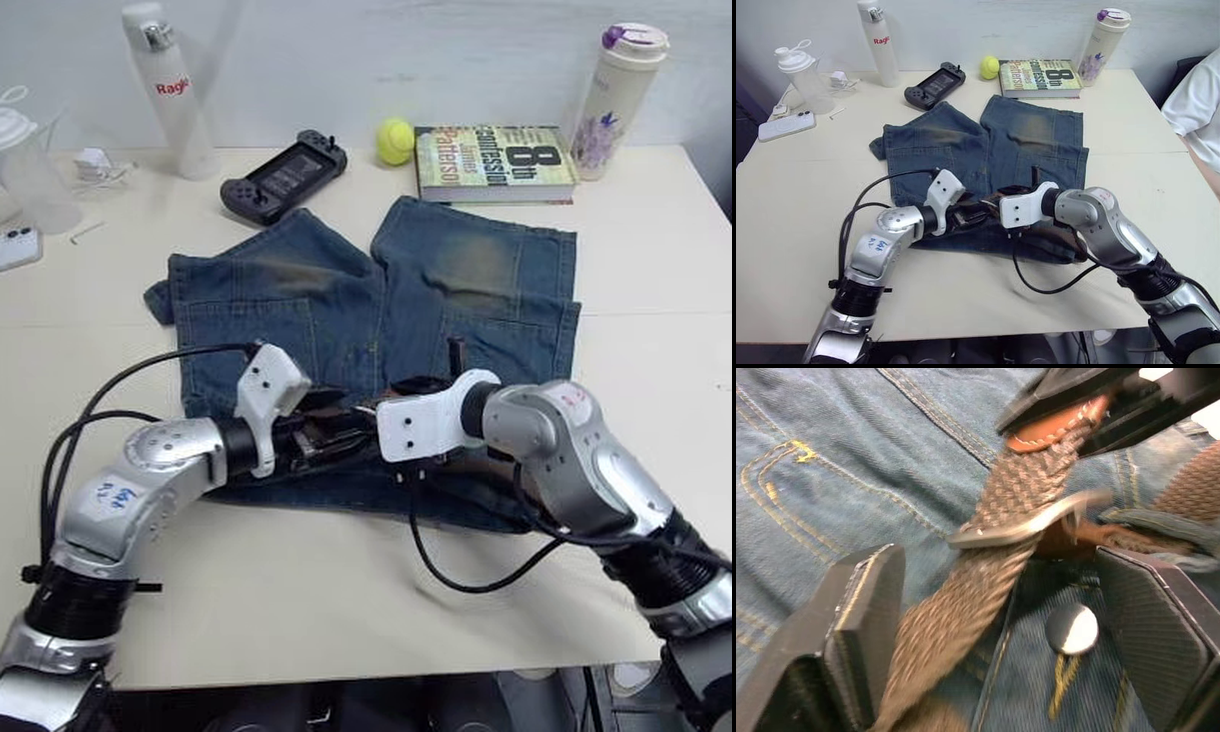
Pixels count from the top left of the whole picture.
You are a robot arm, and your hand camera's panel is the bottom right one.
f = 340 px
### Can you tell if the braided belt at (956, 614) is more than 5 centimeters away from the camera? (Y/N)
Y

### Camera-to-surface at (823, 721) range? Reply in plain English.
About 6.0 centimeters.

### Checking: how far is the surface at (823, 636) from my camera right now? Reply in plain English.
About 5.7 centimeters from the camera.

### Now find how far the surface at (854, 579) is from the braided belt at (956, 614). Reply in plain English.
That's roughly 3.7 centimeters.

